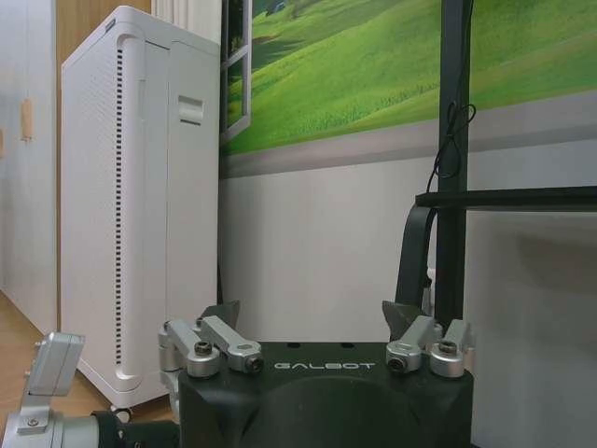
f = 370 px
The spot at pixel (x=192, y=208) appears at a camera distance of 40.6 inches.
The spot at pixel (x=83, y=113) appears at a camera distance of 42.2 inches.
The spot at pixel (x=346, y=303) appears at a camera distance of 39.8 inches.
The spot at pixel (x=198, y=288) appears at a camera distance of 41.6 inches.
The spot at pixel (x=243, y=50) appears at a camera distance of 51.5 inches.
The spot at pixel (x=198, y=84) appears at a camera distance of 40.4 inches.
